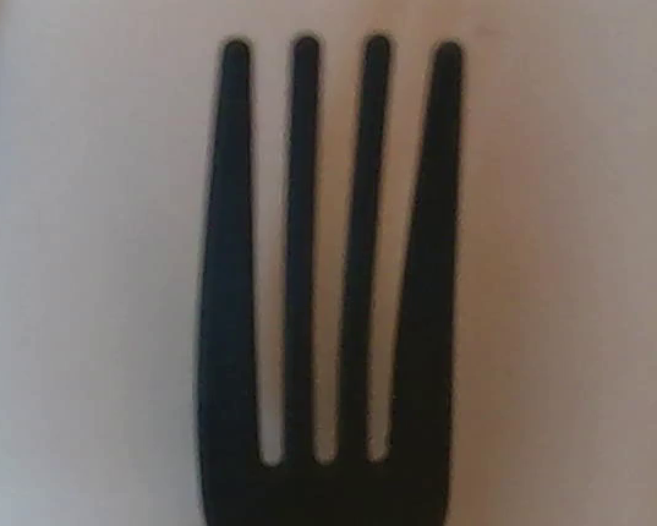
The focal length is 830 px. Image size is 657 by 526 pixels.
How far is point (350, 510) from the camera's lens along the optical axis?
7.6 centimetres

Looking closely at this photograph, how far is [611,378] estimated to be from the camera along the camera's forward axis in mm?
82

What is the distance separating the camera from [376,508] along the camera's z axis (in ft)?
0.25

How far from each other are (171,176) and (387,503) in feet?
0.12

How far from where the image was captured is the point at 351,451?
77 mm

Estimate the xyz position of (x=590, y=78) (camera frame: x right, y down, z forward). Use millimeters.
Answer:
(27, -20, 81)

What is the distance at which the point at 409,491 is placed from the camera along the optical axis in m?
0.08

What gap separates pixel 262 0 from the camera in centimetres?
8.0

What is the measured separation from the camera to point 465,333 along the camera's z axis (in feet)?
0.27

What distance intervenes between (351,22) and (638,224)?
0.117 feet

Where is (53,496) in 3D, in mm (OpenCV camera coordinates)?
(-29, 24, 81)

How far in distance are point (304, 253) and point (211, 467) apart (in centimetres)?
2.2

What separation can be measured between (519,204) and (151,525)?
5.0 centimetres

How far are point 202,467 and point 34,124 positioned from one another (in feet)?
0.13

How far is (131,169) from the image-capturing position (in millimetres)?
80

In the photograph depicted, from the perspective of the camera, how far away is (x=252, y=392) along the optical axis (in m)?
0.08

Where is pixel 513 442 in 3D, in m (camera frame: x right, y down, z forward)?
(0.019, 0.018, 0.082)
